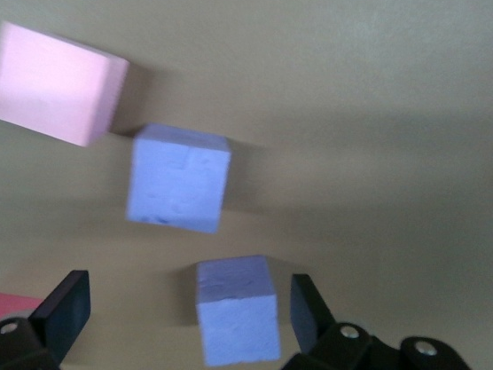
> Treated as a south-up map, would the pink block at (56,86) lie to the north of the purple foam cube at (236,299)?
no
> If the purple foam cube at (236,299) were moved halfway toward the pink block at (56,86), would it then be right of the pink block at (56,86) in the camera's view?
yes
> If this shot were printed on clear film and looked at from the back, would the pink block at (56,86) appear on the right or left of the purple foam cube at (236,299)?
right
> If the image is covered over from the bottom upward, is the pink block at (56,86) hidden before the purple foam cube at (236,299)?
no
